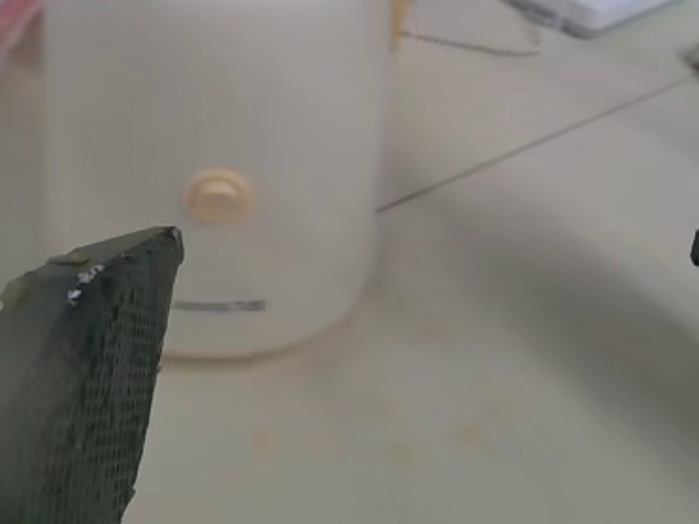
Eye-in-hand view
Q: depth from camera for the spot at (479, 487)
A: 26.4 centimeters
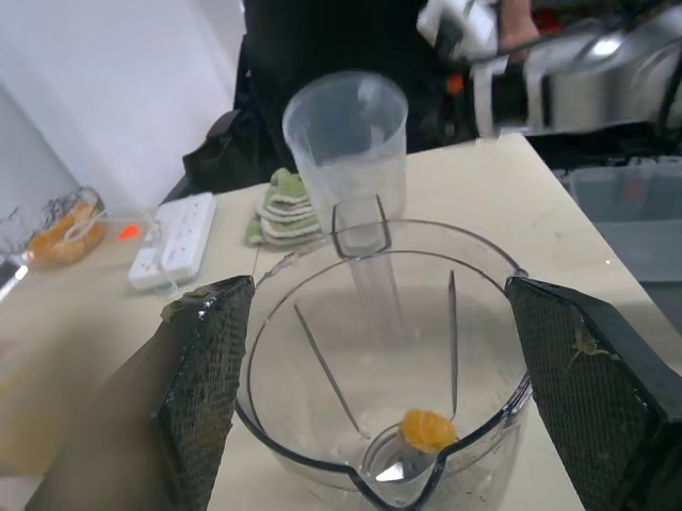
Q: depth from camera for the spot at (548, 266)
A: 41.4 centimeters
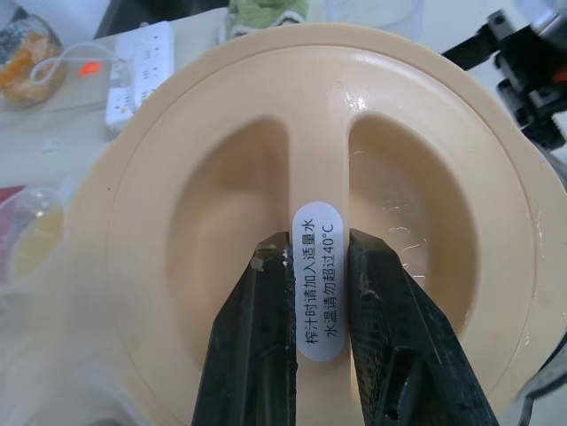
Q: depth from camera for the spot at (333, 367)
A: 8.9 centimeters
